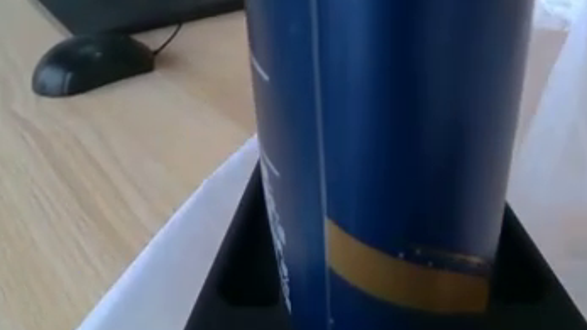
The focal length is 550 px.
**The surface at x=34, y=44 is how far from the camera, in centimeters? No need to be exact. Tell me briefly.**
The depth is 50cm.

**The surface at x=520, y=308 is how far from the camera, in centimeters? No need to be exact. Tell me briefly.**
The depth is 8cm.

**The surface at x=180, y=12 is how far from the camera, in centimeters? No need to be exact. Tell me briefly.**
The depth is 54cm.

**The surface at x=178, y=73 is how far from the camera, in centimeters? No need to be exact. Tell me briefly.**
The depth is 44cm.

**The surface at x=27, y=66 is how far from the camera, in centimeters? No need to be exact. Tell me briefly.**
The depth is 46cm.

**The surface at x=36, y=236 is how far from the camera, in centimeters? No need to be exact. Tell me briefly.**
The depth is 28cm.

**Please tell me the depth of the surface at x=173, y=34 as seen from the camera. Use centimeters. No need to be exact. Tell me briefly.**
50cm or so.

